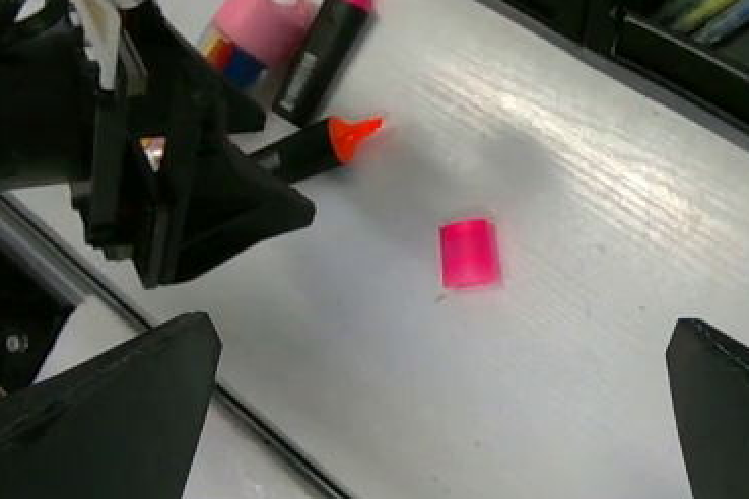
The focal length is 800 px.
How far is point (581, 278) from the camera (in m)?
0.371
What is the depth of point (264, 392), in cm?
43.2
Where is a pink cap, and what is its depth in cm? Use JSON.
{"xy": [467, 252], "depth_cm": 38.3}
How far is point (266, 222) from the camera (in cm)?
35.1
